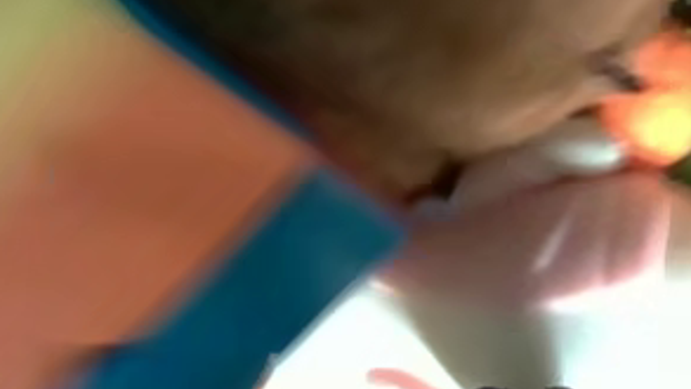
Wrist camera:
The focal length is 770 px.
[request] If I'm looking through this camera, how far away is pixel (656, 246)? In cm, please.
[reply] It's about 9.3 centimeters away.
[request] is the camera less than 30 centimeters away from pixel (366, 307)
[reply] Yes
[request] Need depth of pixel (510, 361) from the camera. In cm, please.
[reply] Somewhere near 9.8 centimeters.
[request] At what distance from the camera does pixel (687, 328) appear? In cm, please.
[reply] It's 9.3 centimeters away.
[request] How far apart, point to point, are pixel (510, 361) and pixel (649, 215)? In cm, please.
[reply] I'd say 2.6 centimeters.
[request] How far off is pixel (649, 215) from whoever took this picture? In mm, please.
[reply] The depth is 95 millimeters.
